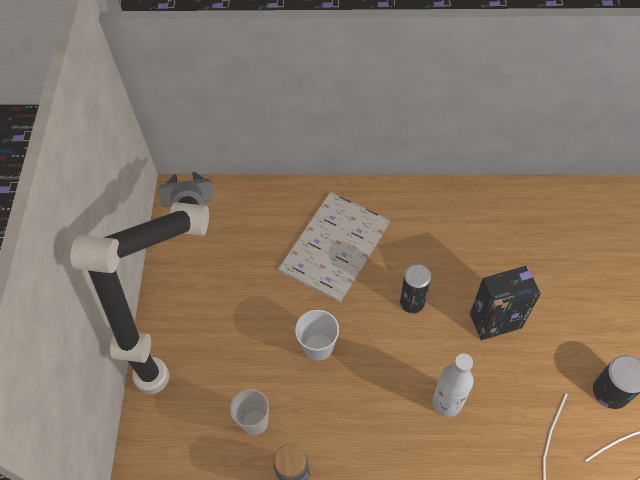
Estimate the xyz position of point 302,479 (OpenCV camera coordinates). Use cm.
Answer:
(-3.2, 43.8, 134.5)

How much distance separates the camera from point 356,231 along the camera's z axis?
1.653m

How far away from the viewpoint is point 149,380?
1459 millimetres

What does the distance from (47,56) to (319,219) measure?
1.507m

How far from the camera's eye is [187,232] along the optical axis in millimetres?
1302

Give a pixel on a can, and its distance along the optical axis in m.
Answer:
(618,382), 1.363 m

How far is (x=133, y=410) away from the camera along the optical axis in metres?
1.474

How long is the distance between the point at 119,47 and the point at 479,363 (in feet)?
3.097

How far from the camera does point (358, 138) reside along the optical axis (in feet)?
5.318

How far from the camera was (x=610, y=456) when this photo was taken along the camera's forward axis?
1.405 metres

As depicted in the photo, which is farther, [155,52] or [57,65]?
[155,52]

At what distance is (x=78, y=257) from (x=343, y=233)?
0.681 metres

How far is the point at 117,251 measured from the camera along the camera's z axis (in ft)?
3.776

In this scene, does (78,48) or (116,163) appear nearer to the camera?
(78,48)

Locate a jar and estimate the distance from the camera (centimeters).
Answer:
[291,463], 130.7 centimeters

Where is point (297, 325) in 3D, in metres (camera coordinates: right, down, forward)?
(-0.045, 0.169, 1.457)

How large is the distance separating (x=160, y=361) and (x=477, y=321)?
2.142 feet

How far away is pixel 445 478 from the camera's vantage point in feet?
4.571

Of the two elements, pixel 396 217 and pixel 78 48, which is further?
pixel 396 217
